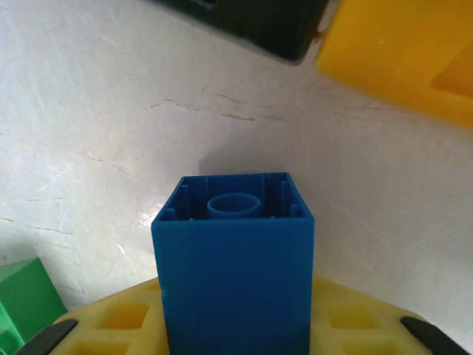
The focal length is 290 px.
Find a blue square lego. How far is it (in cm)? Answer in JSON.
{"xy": [233, 234], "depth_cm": 5.5}
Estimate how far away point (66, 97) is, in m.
0.092
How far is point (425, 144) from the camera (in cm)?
7.4
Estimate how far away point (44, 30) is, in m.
0.087
